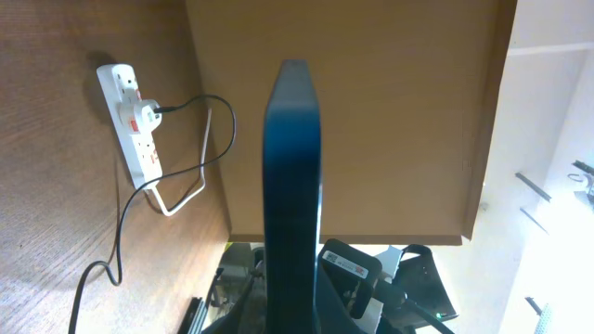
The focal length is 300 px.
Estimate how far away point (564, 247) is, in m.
2.270
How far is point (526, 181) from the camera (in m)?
2.541
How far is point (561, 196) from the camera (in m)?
2.336
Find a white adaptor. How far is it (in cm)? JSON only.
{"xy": [135, 119], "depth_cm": 44.6}
